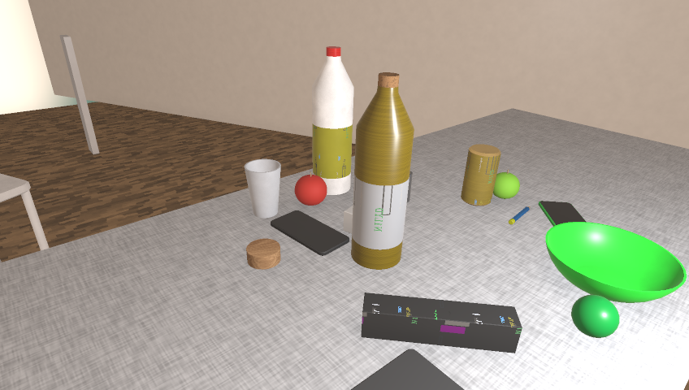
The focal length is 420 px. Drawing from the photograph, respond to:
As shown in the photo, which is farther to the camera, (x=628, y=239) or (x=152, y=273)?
(x=628, y=239)

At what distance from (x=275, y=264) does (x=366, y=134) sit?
268 millimetres

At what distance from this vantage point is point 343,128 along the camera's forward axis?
886mm

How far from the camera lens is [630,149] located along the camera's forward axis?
1.28 meters

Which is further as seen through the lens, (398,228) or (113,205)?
(113,205)

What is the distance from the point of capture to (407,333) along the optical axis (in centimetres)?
55.4

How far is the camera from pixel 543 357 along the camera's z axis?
543mm

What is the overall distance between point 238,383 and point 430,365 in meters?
0.23

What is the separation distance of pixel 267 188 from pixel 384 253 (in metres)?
0.27

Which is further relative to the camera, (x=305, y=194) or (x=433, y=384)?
(x=305, y=194)

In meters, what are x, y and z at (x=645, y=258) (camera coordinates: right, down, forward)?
(0.498, 0.105, 0.696)

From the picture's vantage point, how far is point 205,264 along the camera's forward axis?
703mm

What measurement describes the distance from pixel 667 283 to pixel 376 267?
44.1cm

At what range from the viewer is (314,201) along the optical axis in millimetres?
872

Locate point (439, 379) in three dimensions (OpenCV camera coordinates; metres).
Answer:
(0.111, 0.217, 0.494)

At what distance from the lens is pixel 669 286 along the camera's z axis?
2.054 ft

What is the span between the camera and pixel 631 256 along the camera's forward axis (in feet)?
2.33
